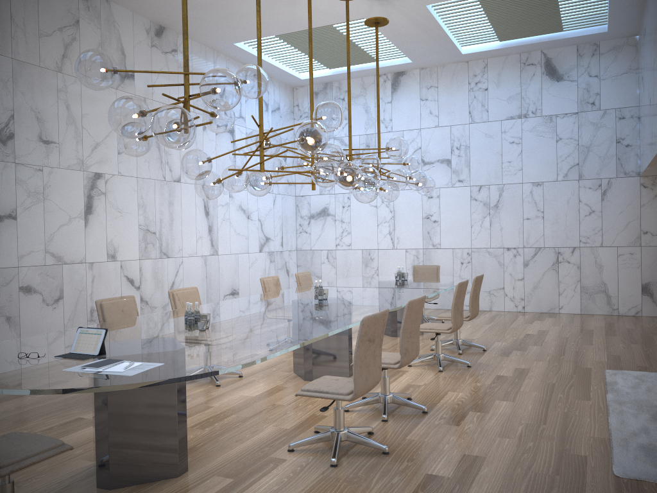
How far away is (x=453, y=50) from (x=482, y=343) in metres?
5.73

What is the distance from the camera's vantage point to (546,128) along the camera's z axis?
35.4 ft

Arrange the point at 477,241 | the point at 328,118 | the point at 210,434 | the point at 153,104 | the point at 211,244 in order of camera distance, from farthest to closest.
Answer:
the point at 477,241
the point at 211,244
the point at 153,104
the point at 328,118
the point at 210,434

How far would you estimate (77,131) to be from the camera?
25.1 ft

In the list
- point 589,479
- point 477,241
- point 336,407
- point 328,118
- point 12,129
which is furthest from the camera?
point 477,241

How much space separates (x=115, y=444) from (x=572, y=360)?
17.5 feet

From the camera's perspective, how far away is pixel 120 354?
3.50m

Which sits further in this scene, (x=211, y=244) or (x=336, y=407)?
(x=211, y=244)

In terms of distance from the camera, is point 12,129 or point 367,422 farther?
point 12,129

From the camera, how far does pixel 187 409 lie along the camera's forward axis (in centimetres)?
513

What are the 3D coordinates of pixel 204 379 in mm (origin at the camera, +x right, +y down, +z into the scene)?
(-1359, 1457, 6228)

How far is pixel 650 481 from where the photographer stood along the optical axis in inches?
136

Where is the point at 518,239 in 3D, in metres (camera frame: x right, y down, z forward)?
(3.70, -0.14, 11.06)

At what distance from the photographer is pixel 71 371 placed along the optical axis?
3043 millimetres

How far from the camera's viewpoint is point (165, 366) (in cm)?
312

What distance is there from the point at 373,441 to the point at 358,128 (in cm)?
931

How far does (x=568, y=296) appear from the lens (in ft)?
35.1

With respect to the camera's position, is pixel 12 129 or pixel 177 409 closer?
pixel 177 409

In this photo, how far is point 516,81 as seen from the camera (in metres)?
11.0

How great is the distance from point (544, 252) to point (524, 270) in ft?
1.65

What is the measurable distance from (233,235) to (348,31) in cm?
496

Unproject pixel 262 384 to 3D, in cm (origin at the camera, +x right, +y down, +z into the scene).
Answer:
(-70, 145, 596)

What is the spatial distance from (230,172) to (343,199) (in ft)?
23.4
